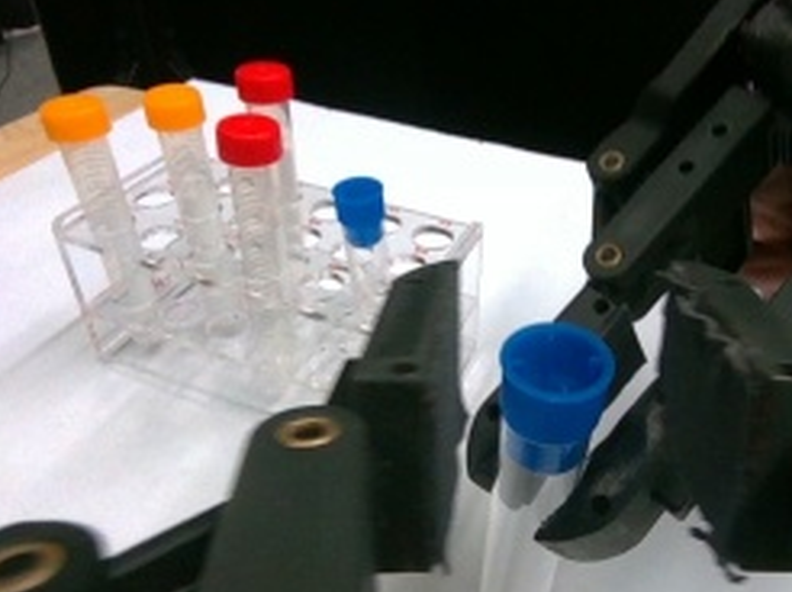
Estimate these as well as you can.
In this picture, how far from the camera is the orange cap at pixel [175, 111]? Spell it out.
=> Twenty-six centimetres.
So how far away from us is the blue cap at pixel [558, 365] in this picture? Spell it out.
=> Eleven centimetres.
Set the gripper width for the red cap at pixel [246, 130]: how wide is it? Spell it out.
=> Two centimetres.
Tell me the distance from the viewpoint to the red cap at pixel [246, 130]. Spell it out.
=> Twenty-three centimetres.
Is the blue cap at pixel [558, 365] small enough across to fit a 3 centimetres opening? (yes/no)
=> Yes.
